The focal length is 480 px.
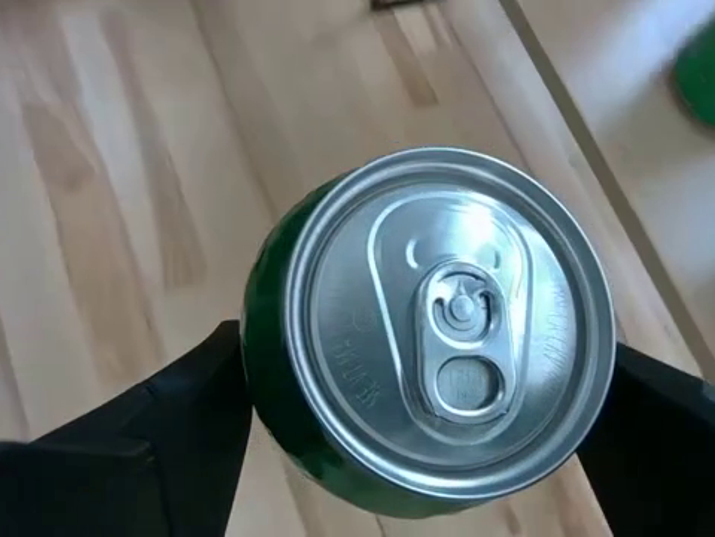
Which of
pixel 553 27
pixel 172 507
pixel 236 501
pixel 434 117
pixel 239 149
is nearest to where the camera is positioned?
pixel 172 507

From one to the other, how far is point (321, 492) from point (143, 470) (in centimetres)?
27.8

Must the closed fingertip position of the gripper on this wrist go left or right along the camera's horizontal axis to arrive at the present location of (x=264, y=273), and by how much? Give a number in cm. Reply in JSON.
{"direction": "left", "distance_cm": 2.9}

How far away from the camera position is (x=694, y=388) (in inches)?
2.81

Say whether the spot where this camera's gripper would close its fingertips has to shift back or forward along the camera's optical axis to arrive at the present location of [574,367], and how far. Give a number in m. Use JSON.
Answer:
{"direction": "back", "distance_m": 0.033}

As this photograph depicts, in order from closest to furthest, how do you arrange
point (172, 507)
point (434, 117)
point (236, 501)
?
point (172, 507) → point (236, 501) → point (434, 117)

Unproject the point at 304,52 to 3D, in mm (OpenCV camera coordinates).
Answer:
(-44, -180, 402)

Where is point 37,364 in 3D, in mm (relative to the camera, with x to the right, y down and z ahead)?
(-201, 60, 309)

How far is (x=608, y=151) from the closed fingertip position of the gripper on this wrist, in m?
0.191

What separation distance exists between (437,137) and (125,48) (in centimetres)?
25.6

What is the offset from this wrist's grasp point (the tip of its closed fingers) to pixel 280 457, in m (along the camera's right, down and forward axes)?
(-0.063, 0.104, 0.204)

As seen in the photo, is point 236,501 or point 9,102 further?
point 9,102

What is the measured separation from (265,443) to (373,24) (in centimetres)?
35.1

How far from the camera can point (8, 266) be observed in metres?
0.323

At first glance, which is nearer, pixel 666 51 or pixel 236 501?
pixel 666 51

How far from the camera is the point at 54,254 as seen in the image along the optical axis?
32.9cm

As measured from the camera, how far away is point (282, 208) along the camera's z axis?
36.1 centimetres

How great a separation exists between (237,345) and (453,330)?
41 mm

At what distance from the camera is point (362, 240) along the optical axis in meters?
0.073

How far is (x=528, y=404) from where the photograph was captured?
7.3 centimetres

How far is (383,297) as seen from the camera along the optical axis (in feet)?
0.235

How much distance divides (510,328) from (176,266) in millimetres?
304

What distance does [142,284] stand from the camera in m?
0.332

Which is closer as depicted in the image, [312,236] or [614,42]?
[312,236]

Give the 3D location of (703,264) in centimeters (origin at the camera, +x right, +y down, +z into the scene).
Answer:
(17.0, -0.2, 23.0)

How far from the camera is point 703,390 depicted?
0.071 m

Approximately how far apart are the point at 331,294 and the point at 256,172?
31.4 cm
